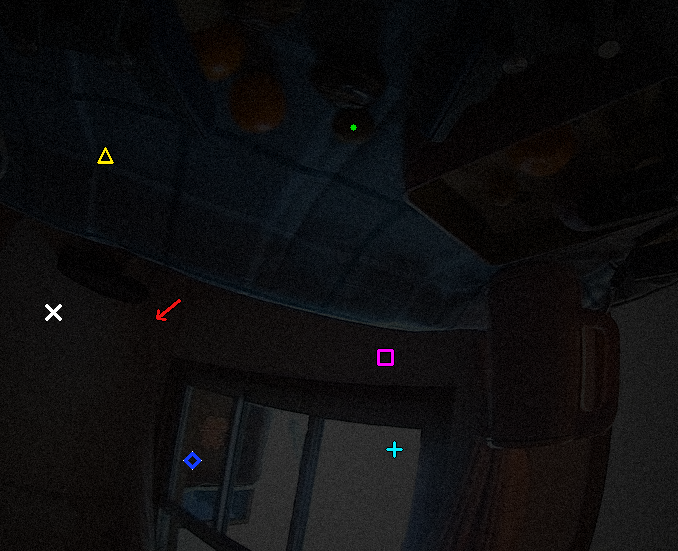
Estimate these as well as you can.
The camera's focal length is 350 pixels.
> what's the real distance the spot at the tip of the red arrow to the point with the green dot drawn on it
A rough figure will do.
About 2.3 m apart.
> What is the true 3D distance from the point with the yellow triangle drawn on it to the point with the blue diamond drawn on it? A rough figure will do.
About 2.2 m, straight-line.
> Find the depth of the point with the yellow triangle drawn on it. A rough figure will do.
Approximately 0.3 m.
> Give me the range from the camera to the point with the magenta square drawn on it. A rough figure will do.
I'd estimate 1.3 m.
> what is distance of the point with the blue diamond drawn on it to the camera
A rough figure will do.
It's roughly 1.9 m from the lens.
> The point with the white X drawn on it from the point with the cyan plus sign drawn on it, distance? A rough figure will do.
Best guess: 2.1 m.
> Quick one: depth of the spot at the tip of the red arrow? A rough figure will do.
That's 2.1 m.
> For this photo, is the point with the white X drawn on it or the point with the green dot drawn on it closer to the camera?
The point with the green dot drawn on it sits closer.
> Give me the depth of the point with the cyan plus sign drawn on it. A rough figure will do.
Approximately 1.2 m.
